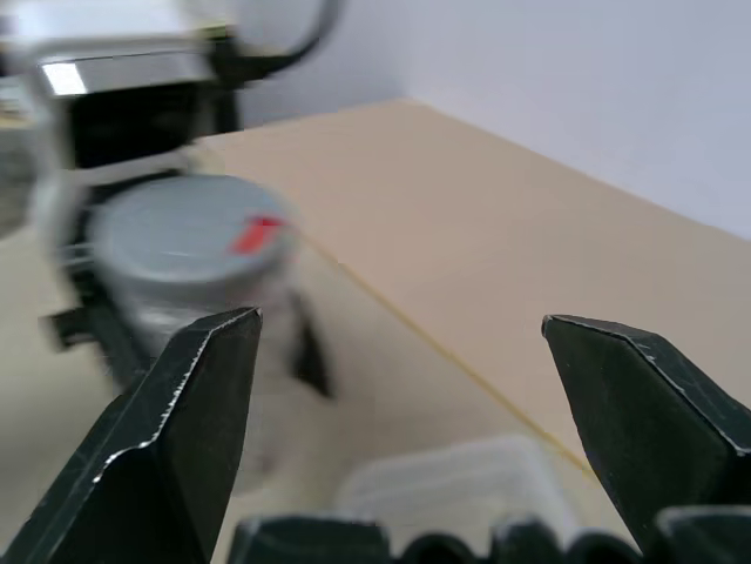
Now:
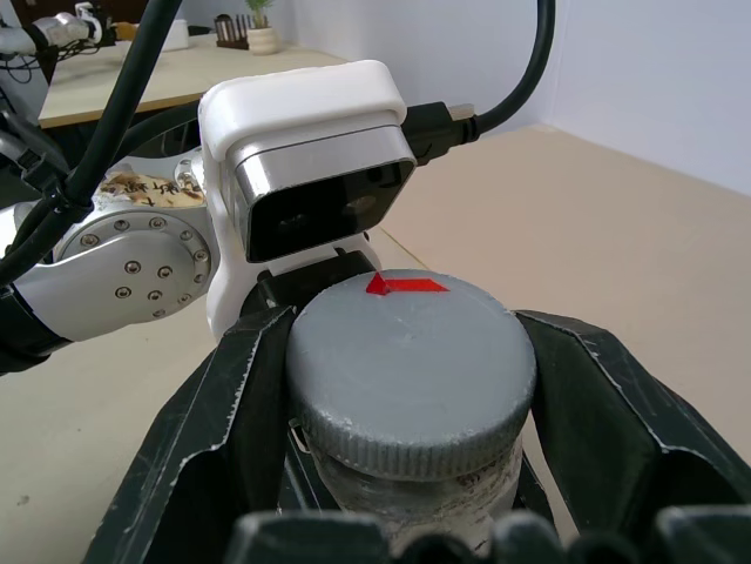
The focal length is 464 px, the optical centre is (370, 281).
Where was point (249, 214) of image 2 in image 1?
[70, 117]
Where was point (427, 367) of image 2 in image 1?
[217, 236]
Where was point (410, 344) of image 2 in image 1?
[207, 223]
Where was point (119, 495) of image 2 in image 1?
on the gripper
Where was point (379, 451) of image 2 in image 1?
[171, 287]
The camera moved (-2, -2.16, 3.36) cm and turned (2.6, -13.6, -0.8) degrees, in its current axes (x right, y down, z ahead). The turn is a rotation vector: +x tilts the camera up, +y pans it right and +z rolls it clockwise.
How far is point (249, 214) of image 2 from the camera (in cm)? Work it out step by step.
Match in image 1: (70, 117)
Lens distortion: small
Without the rotation = (70, 117) rotated by (-2.6, 13.6, 0.8) degrees = (212, 154)
Shift in y = 154 − 214 = -60 px
Pixels from centre = 154 − 281 = -127 px
Depth = (focal length × move down − pixels from centre × move ahead) / shift = (464 × (-2.16) − (-127) × 3.36) / (-60) = (-1002.24 − (-426.72)) / (-60) = -575.52 / (-60) = 9.6 cm
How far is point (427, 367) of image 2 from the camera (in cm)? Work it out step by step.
Match in image 1: (217, 236)
Lens distortion: small
Without the rotation = (217, 236) rotated by (-2.6, 13.6, 0.8) degrees = (333, 258)
Shift in y = 258 − 367 = -109 px
Pixels from centre = 258 − 281 = -23 px
Depth = (focal length × move down − pixels from centre × move ahead) / shift = (464 × (-2.16) − (-23) × 3.36) / (-109) = (-1002.24 − (-77.28)) / (-109) = -924.96 / (-109) = 8.5 cm
